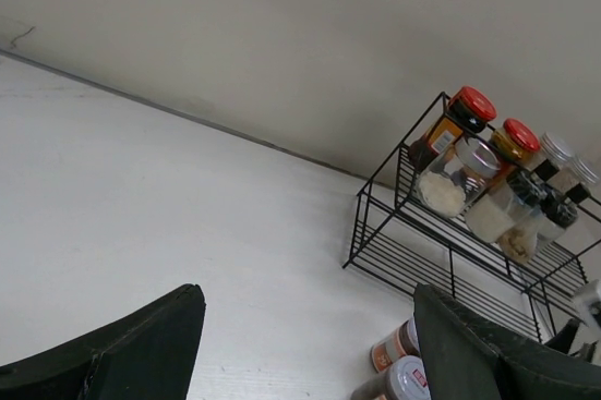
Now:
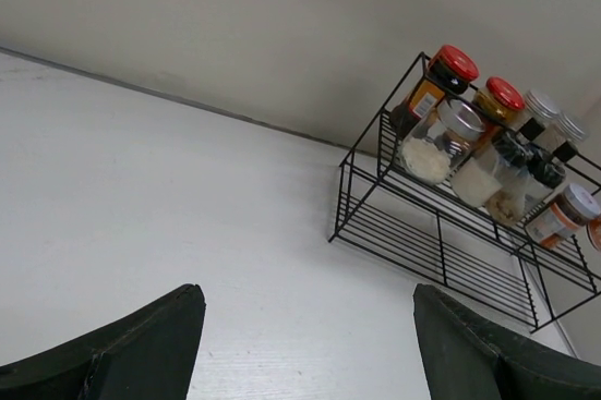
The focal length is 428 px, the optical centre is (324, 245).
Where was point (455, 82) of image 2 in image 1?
[473, 121]
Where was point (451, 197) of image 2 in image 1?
[464, 231]
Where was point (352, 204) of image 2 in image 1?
[368, 233]
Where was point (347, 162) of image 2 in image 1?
[364, 192]
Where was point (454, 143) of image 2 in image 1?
[470, 179]
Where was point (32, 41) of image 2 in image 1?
[78, 63]
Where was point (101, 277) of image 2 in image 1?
[124, 286]
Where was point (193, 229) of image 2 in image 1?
[213, 246]
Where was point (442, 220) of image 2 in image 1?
[454, 254]
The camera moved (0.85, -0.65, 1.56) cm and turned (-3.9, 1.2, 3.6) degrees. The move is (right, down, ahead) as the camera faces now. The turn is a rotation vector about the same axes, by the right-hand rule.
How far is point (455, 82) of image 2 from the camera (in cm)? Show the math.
Match in image 1: (473, 121)
Lens distortion: small
Without the rotation = (473, 121) rotated by (3.9, -1.2, -3.6) degrees = (457, 81)
Shift in x = 457 − 455 = 2 px, too small to triangulate
Depth ≈ 58.2 cm
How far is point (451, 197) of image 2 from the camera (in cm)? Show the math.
Match in image 1: (464, 231)
Lens distortion: small
Without the rotation = (464, 231) rotated by (3.9, -1.2, -3.6) degrees = (453, 193)
Shift in y = 193 − 197 = -4 px, too small to triangulate
Depth ≈ 64.4 cm
